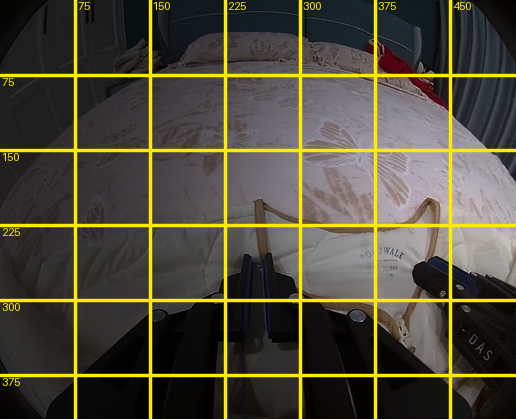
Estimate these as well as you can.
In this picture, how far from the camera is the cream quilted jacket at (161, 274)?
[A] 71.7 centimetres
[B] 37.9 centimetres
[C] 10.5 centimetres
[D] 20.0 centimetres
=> [C] 10.5 centimetres
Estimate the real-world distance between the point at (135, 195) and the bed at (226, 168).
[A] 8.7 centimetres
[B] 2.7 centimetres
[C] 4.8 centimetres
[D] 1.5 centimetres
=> [A] 8.7 centimetres
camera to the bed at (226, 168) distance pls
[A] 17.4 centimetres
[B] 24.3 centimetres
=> [A] 17.4 centimetres
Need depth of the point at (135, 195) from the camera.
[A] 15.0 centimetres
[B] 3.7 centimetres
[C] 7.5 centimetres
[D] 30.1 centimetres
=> [A] 15.0 centimetres
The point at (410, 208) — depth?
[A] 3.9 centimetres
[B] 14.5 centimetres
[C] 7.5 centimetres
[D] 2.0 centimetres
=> [B] 14.5 centimetres
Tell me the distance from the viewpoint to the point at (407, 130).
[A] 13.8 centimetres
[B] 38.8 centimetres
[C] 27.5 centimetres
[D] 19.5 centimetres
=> [C] 27.5 centimetres
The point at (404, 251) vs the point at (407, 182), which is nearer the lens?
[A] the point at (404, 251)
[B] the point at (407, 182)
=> [A] the point at (404, 251)
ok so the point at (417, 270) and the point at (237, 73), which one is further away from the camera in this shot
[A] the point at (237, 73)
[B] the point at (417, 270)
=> [A] the point at (237, 73)
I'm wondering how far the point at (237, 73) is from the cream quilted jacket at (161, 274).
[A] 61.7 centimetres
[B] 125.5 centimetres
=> [A] 61.7 centimetres
